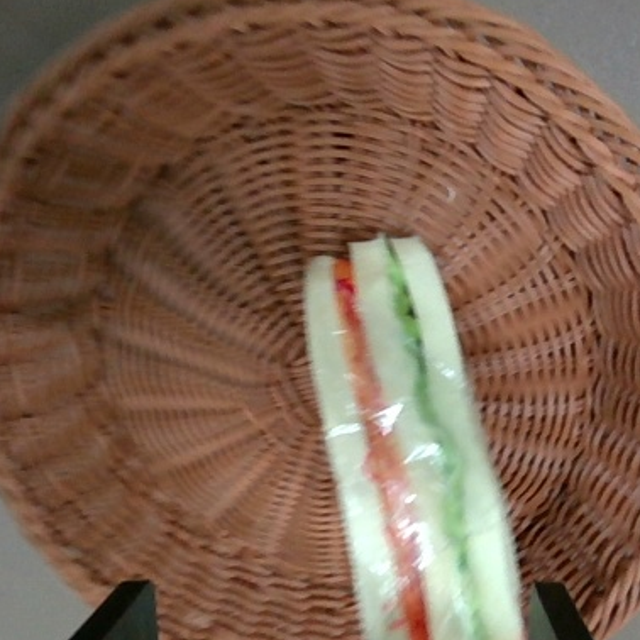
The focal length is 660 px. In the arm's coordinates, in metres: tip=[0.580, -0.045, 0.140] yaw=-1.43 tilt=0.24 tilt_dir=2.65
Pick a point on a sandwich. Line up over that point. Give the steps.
Sandwich: at (408, 493)
Spot straight below the gripper: (373, 515)
Error right in the picture ≈ 0.010 m
Error up in the picture ≈ 0.005 m
Picture right, in the arm's axes = (cos(yaw), sin(yaw)) = (cos(-1.43), sin(-1.43)) = (0.140, -0.990)
Picture up, in the arm's axes = (-sin(yaw), cos(yaw)) = (0.990, 0.140)
Move = error right · picture right + error up · picture up = 0.010 · (0.140, -0.990) + 0.005 · (0.990, 0.140) = (0.006, -0.009) m
Goal = tip + move = (0.580, -0.045) + (0.006, -0.009) = (0.586, -0.054) m
Length of the move = √(0.006² + (-0.009)²) = 0.011 m
Lined up already (within 0.02 m)? 0.011 < 0.02, so yes
